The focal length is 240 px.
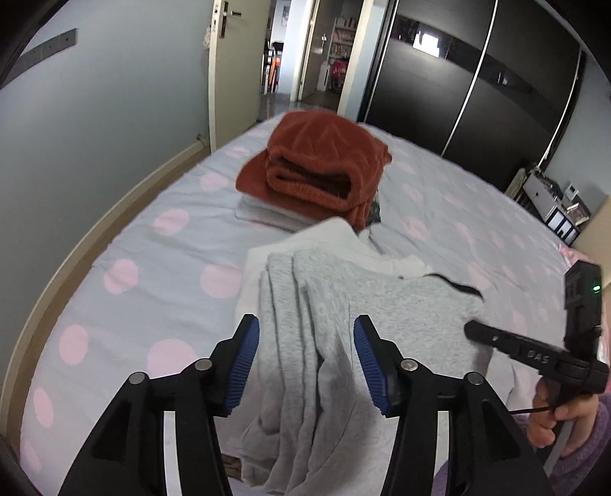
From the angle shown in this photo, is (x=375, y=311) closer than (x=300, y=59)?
Yes

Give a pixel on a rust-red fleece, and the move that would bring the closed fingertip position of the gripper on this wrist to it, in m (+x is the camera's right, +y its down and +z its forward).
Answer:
(320, 168), offset (0.025, -0.161, 0.184)

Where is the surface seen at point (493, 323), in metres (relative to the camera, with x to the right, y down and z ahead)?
(0.385, 0.134, 0.348)

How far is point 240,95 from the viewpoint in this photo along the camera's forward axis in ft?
4.313

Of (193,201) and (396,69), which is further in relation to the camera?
(396,69)

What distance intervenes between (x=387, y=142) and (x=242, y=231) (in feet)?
2.330

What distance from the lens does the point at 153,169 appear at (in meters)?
1.054

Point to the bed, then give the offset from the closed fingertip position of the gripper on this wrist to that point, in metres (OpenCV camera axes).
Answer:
[160,251], offset (-0.247, -0.045, 0.222)

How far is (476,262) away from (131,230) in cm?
74.8

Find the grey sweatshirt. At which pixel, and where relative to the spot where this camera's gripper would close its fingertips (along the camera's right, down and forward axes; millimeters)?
(343,324), offset (29, 14, 32)

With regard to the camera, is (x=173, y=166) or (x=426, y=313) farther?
(x=173, y=166)

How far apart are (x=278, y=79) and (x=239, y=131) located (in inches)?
60.81

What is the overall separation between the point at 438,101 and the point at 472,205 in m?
1.287

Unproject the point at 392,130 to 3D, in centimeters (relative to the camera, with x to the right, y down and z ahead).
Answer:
(71.8, -102.7, 159.5)

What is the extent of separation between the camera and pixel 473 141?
1350 millimetres

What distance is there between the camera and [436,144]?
1.518 m

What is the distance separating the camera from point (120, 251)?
336 millimetres

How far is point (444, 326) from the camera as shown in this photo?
0.185 metres

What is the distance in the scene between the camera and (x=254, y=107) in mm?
1611

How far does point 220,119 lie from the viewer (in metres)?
1.226
